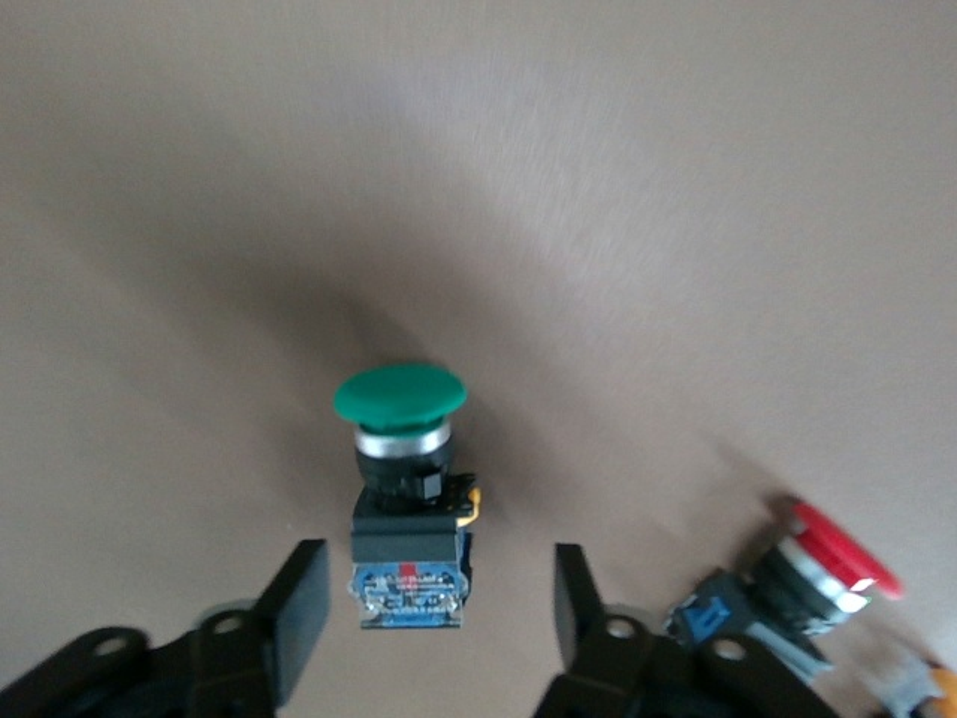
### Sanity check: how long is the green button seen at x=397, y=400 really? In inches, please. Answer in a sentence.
The longest side of the green button seen at x=397, y=400 is approximately 1.5 inches.

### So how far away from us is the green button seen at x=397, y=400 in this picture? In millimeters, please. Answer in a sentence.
The distance from the camera to the green button seen at x=397, y=400 is 166 millimeters.

